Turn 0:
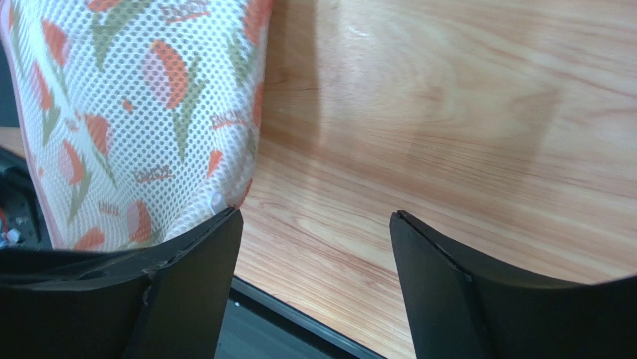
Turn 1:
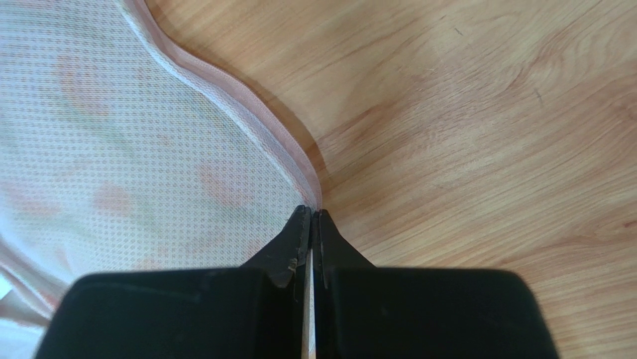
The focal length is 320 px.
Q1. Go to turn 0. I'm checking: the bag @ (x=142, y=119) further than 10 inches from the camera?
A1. No.

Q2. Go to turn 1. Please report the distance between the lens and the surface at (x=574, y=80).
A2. It's roughly 4.8 inches from the lens.

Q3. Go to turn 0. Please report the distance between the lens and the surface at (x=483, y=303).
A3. It's 2.6 inches away.

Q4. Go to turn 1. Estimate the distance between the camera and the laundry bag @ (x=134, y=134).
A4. Approximately 6.1 inches.

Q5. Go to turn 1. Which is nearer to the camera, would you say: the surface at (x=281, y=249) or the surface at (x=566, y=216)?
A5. I'd say the surface at (x=281, y=249).

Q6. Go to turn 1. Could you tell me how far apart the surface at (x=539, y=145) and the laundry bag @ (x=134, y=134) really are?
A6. ~7.2 inches

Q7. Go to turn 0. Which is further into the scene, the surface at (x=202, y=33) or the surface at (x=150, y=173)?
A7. Farther: the surface at (x=150, y=173)

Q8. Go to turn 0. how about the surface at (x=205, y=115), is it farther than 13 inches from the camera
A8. No.

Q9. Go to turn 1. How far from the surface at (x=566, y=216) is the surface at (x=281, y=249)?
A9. Estimated: 5.0 inches.

